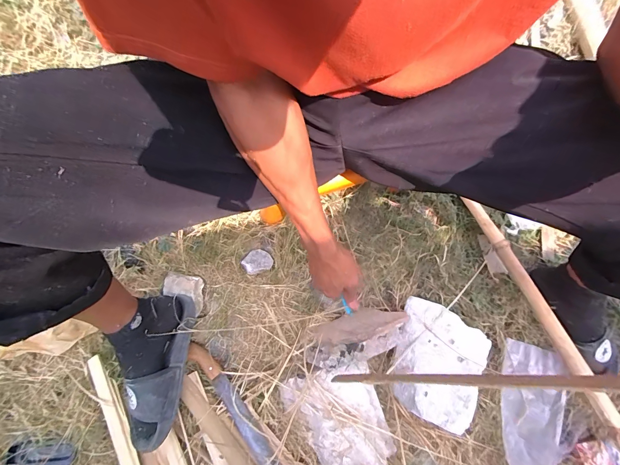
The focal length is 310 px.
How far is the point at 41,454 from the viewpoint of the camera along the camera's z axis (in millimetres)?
564

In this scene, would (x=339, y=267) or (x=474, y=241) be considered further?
(x=474, y=241)

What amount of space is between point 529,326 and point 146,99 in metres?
0.75

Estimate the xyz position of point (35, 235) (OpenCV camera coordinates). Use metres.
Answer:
(-0.202, 0.002, 0.231)

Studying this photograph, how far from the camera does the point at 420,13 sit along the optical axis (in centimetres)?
21.6

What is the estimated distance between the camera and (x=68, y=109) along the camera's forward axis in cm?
24.0

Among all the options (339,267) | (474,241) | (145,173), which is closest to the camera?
(145,173)

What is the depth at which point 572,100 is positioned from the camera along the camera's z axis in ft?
0.96

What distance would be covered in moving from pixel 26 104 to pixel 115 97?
6.0 cm

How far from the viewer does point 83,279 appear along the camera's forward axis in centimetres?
35.0

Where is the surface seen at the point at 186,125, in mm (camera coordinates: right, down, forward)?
(-120, -105, 306)

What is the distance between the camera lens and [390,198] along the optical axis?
678mm

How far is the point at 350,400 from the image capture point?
0.54 metres

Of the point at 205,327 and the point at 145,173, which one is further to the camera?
the point at 205,327

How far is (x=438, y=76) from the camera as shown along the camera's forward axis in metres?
0.29

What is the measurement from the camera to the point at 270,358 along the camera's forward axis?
625 millimetres

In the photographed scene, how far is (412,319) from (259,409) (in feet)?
1.08

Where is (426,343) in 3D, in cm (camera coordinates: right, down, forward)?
(20.7, 19.7, 55.8)

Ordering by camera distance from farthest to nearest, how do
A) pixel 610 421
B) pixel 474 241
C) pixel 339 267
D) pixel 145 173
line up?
pixel 474 241 → pixel 610 421 → pixel 339 267 → pixel 145 173

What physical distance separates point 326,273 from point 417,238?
31.2 cm

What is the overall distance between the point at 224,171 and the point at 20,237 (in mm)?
179

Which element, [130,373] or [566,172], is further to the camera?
[130,373]

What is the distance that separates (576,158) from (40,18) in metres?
0.95
